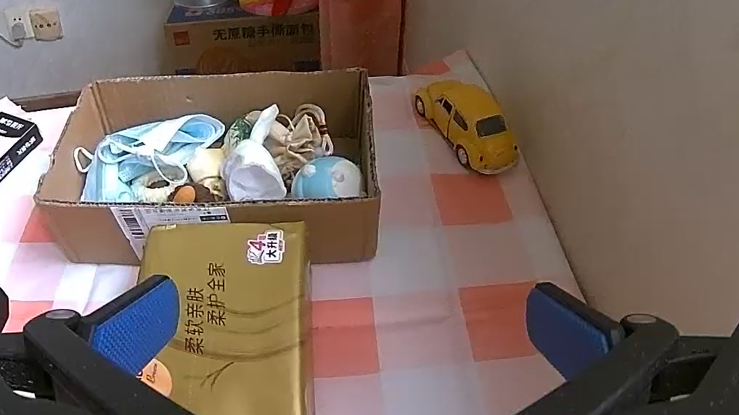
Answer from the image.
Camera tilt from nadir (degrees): 45
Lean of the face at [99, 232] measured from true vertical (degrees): 3
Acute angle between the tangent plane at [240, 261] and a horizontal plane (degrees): 2
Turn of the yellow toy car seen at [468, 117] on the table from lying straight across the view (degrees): 61
